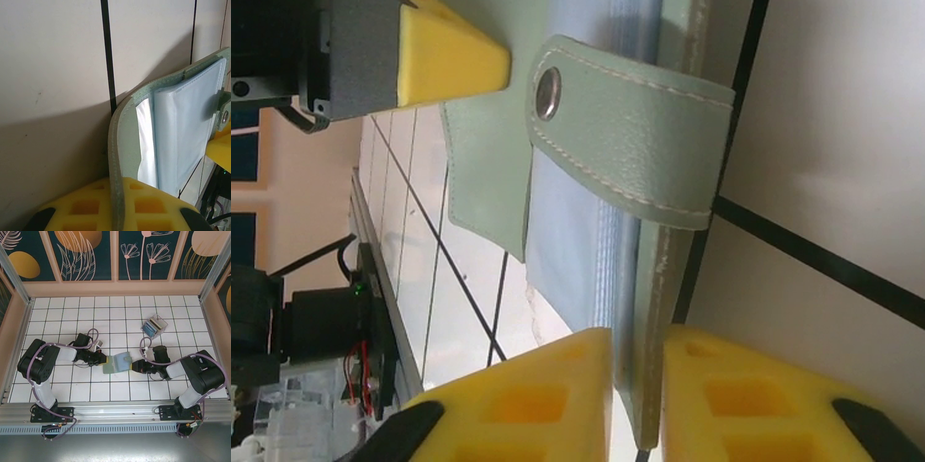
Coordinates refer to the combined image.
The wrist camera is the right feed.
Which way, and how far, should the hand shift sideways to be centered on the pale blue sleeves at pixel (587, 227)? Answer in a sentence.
Measured sideways from the fingers, the position of the pale blue sleeves at pixel (587, 227) is 1.0 cm to the left.

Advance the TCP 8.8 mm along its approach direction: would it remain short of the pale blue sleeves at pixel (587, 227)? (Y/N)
Y

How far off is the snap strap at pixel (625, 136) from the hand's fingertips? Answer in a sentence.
Measured at the fingertips, my distance to the snap strap at pixel (625, 136) is 4.5 cm.

